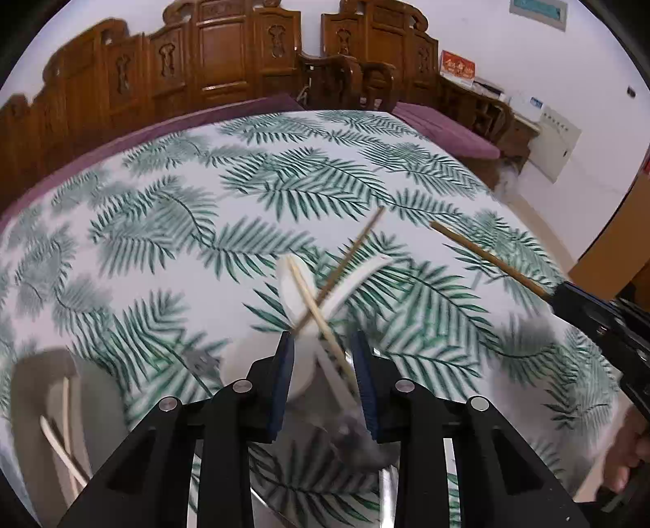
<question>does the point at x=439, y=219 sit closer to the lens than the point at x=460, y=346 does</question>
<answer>nope</answer>
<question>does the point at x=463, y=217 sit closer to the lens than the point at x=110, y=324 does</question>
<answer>nope</answer>
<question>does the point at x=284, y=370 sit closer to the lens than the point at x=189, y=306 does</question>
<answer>yep</answer>
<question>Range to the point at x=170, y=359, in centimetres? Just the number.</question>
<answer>15.3</answer>
